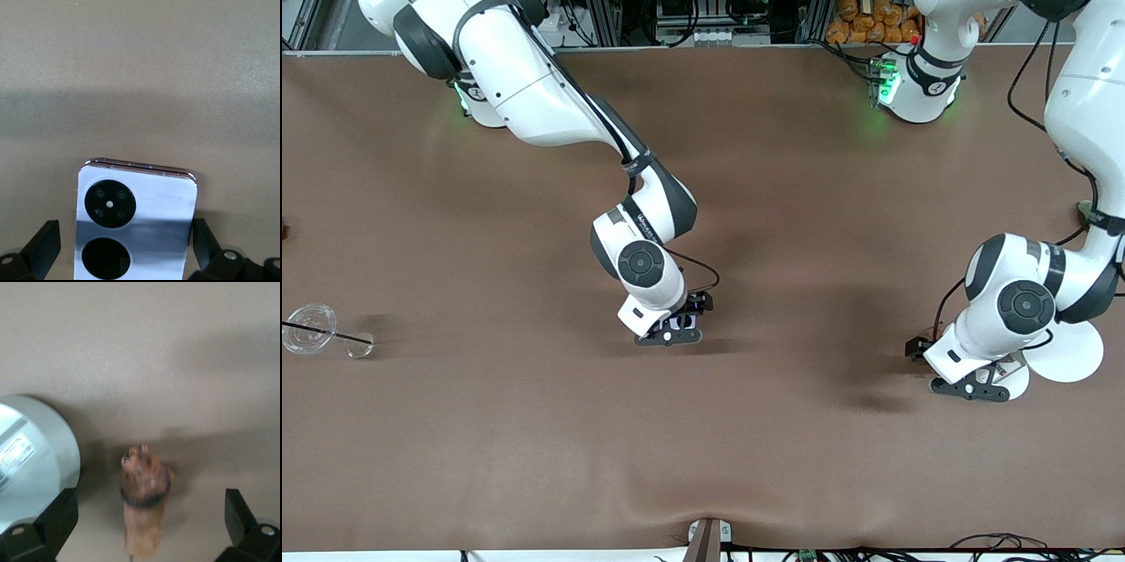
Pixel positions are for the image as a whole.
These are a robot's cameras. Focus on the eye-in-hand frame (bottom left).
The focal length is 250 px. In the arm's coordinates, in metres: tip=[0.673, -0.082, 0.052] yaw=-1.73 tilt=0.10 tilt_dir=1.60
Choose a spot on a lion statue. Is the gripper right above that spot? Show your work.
Lion statue: at (145, 497)
Going straight down, the gripper lands at: (151, 504)
Gap right in the image ≈ -0.002 m
Gap up in the image ≈ 0.011 m
Image right, in the arm's axes = (cos(yaw), sin(yaw)) = (cos(-1.73), sin(-1.73)) = (-0.159, -0.987)
Image up, in the arm's axes = (-sin(yaw), cos(yaw)) = (0.987, -0.159)
Move = gap right × image right + gap up × image up = -0.002 × (-0.159, -0.987) + 0.011 × (0.987, -0.159) = (0.011, 0.000) m
Target = tip + move = (0.673, -0.082) + (0.011, 0.000) = (0.684, -0.082) m
Length of the move = √(0.011² + 0.000²) = 0.011 m
Lined up (within 0.02 m)? 0.011 < 0.02, so yes
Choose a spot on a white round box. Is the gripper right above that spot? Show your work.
White round box: at (16, 451)
Going straight down, the gripper lands at: (151, 504)
Gap right in the image ≈ -0.115 m
Gap up in the image ≈ 0.026 m
Image right, in the arm's axes = (cos(yaw), sin(yaw)) = (cos(-1.73), sin(-1.73)) = (-0.159, -0.987)
Image up, in the arm's axes = (-sin(yaw), cos(yaw)) = (0.987, -0.159)
Move = gap right × image right + gap up × image up = -0.115 × (-0.159, -0.987) + 0.026 × (0.987, -0.159) = (0.044, 0.109) m
Target = tip + move = (0.673, -0.082) + (0.044, 0.109) = (0.717, 0.027) m
Length of the move = √(0.044² + 0.109²) = 0.118 m
Lined up (within 0.02 m)? 0.118 ≥ 0.02, so no
